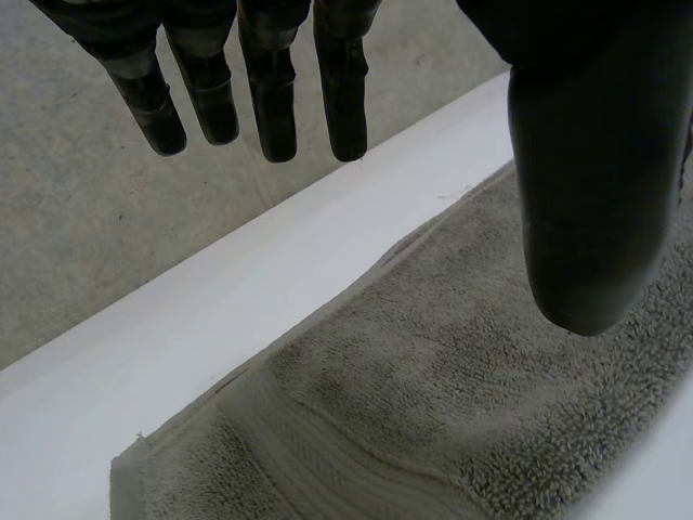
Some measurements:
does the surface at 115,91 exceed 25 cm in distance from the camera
Yes.
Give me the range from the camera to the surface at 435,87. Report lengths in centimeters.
87.2 cm.
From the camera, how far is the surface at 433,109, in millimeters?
879 mm.
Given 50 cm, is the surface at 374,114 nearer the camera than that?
No.
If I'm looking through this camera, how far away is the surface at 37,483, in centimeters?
31.1 cm.
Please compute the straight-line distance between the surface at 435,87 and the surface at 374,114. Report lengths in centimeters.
17.0 cm.
